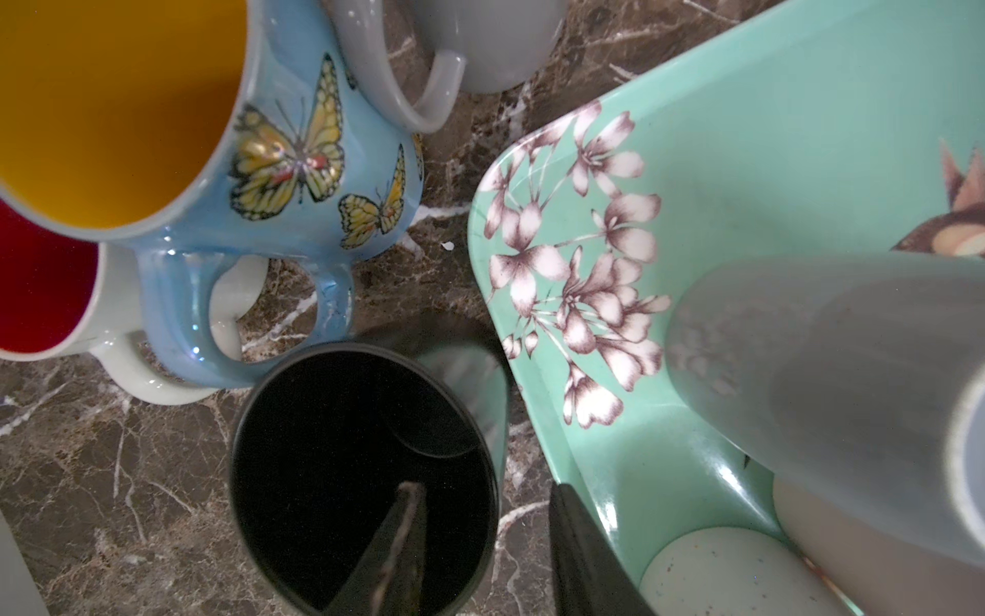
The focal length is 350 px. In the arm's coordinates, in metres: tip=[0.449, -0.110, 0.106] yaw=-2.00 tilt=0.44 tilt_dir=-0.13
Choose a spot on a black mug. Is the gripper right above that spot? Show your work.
Black mug: at (346, 453)
Spot straight below the gripper: (488, 502)
Gap right in the image ≈ -0.068 m
Gap up in the image ≈ -0.010 m (measured parallel to the ground, though from here the point appears above the landing spot)
Image right, in the arm's axes = (cos(yaw), sin(yaw)) = (cos(-2.00), sin(-2.00)) = (-0.416, -0.909)
Image up, in the arm's axes = (-sin(yaw), cos(yaw)) = (0.909, -0.416)
Move = gap right * image right + gap up * image up = -0.068 * (-0.416, -0.909) + (-0.010) * (0.909, -0.416) = (0.019, 0.066) m
New position = tip + move = (0.449, -0.110) + (0.019, 0.066) = (0.468, -0.044) m
Length of the move = sqrt(0.019^2 + 0.066^2) = 0.069 m
Lined up (within 0.02 m)? 0.069 >= 0.02, so no
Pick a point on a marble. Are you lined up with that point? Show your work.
Marble: at (106, 480)
Spot straight below the gripper: (488, 502)
Gap right in the image ≈ -0.263 m
Gap up in the image ≈ -0.058 m (measured parallel to the ground, though from here the point appears above the landing spot)
Image right, in the arm's axes = (cos(yaw), sin(yaw)) = (cos(-2.00), sin(-2.00)) = (-0.416, -0.909)
Image up, in the arm's axes = (-sin(yaw), cos(yaw)) = (0.909, -0.416)
Move = gap right * image right + gap up * image up = -0.263 * (-0.416, -0.909) + (-0.058) * (0.909, -0.416) = (0.057, 0.263) m
New position = tip + move = (0.449, -0.110) + (0.057, 0.263) = (0.506, 0.153) m
Length of the move = sqrt(0.057^2 + 0.263^2) = 0.269 m
Lined up (within 0.02 m)? 0.269 >= 0.02, so no
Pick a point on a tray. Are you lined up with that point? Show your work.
Tray: at (800, 159)
Spot straight below the gripper: (488, 502)
Gap right in the image ≈ 0.132 m
Gap up in the image ≈ 0.109 m
Image right, in the arm's axes = (cos(yaw), sin(yaw)) = (cos(-2.00), sin(-2.00)) = (-0.416, -0.909)
Image up, in the arm's axes = (-sin(yaw), cos(yaw)) = (0.909, -0.416)
Move = gap right * image right + gap up * image up = 0.132 * (-0.416, -0.909) + 0.109 * (0.909, -0.416) = (0.044, -0.165) m
New position = tip + move = (0.449, -0.110) + (0.044, -0.165) = (0.493, -0.275) m
Length of the move = sqrt(0.044^2 + (-0.165)^2) = 0.171 m
Lined up (within 0.02 m)? 0.171 >= 0.02, so no
